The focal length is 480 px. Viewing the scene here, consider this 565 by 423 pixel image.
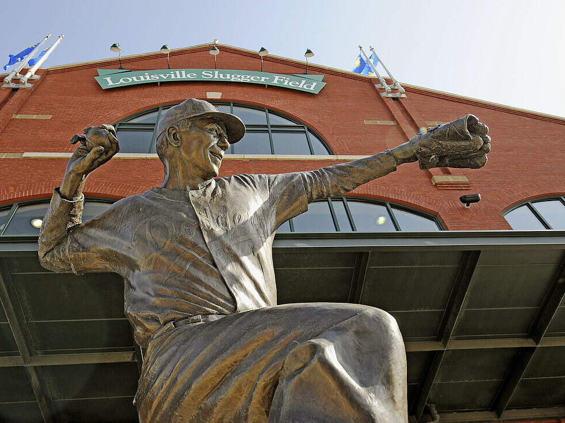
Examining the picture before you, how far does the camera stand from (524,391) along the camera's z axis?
6717 millimetres

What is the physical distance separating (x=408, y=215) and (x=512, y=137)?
4247 mm

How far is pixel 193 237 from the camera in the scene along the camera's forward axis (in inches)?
91.1

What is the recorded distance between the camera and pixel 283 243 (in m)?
5.26

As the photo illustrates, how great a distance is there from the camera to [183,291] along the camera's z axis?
84.9 inches

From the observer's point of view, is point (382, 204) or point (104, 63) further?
point (104, 63)

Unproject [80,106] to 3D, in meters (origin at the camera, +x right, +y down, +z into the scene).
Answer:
(-4.88, -2.54, 11.60)

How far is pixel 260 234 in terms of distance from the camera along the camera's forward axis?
8.29 ft

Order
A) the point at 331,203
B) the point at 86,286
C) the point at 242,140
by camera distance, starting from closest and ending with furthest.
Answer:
the point at 86,286, the point at 331,203, the point at 242,140

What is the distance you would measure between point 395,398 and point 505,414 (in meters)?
6.26

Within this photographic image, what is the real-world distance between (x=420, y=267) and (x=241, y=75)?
908cm

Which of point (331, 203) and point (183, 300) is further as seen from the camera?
point (331, 203)

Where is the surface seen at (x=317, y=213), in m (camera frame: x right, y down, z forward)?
(0.67, 0.04, 9.30)

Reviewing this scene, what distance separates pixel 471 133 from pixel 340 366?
1900mm

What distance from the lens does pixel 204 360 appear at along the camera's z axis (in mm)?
1821

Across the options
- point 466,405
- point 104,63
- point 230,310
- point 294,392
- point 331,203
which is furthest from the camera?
point 104,63

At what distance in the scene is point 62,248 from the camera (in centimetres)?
256

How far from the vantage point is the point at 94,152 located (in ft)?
8.17

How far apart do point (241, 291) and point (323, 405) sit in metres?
0.79

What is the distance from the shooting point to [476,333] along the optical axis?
6172 mm

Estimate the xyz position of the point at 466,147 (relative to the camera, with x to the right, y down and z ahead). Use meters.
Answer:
(1.07, -0.38, 2.83)

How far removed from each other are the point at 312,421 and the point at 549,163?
37.0ft

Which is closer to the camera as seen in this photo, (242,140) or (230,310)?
(230,310)
